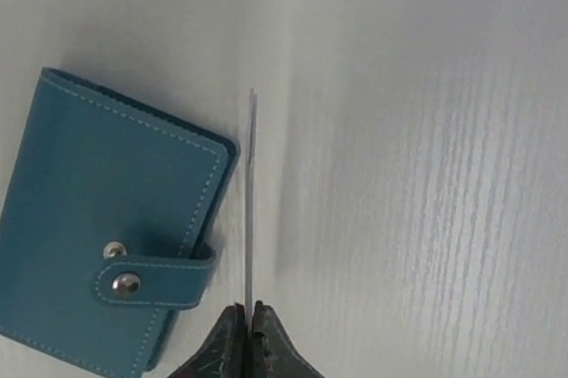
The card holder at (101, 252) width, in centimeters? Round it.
Roughly 8 cm.
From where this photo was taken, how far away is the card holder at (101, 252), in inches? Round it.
Estimated at 8 in.
